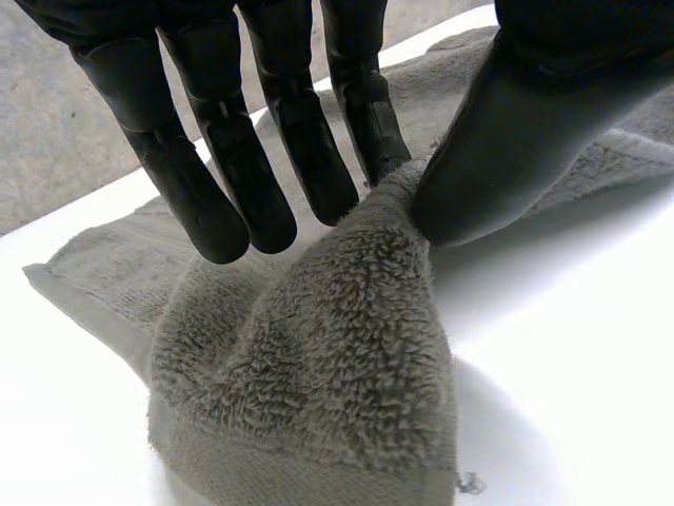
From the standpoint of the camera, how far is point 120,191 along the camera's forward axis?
1.806 ft

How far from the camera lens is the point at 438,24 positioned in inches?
35.23

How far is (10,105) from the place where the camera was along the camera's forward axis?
51.4 cm

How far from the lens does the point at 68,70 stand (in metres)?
0.539

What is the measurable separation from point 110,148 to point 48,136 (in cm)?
7.3

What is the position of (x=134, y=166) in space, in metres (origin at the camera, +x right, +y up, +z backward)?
(-0.305, 0.136, -0.616)

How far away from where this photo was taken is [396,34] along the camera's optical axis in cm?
84.5

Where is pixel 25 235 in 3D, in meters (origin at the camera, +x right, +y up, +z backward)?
(-0.391, 0.026, -0.513)

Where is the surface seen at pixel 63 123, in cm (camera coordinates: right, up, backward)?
(-36.9, 17.9, -55.1)

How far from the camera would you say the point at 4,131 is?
0.517m

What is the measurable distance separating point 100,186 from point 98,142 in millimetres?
61

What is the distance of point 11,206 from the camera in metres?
0.540

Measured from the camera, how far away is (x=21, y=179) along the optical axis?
54.0 cm

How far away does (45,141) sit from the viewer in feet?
1.786
